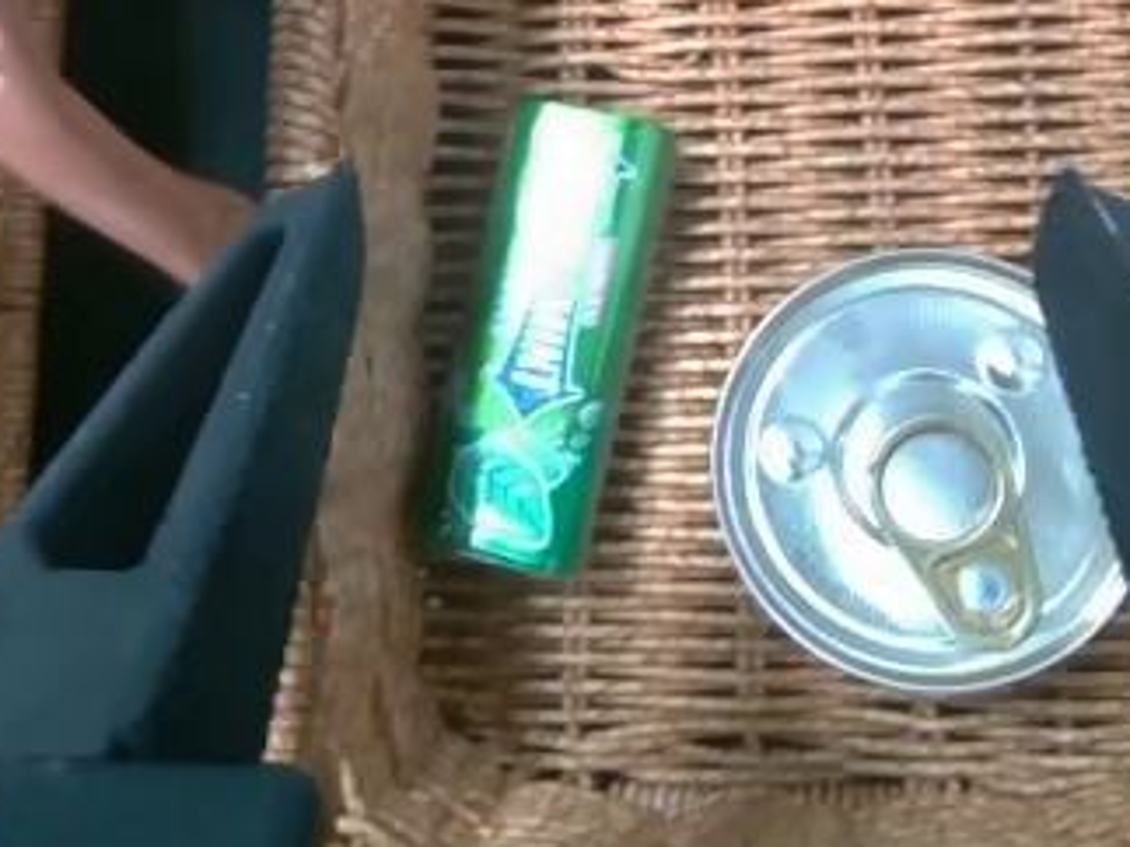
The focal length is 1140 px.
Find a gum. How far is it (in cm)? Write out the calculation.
Location: (544, 341)
Endpoints: (496, 566), (602, 109)
Span in the image = sqrt((602 - 496)**2 + (566 - 109)**2) = 469 px
Real span ~ 8.3 cm
Distance = focal length * real span / span in the image = 1140 * 8.3 / 469 = 20.2 cm
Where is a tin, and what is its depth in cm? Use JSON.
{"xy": [925, 463], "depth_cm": 16.8}
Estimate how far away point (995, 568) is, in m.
0.164
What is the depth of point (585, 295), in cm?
20.3
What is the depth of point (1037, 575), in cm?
16.3
